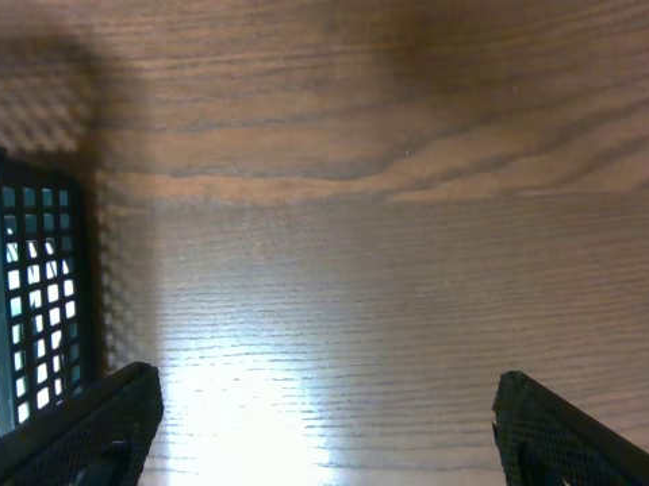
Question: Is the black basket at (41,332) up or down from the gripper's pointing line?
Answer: It's down in the gripper's frame.

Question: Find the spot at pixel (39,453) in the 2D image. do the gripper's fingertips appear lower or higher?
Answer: The gripper's fingertips are higher in the 2D image.

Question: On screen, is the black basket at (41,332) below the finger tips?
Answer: No.

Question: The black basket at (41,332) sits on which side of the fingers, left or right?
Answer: Left, judging by the image.

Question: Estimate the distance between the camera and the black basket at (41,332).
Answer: Roughly 20.9 cm from the viewpoint.

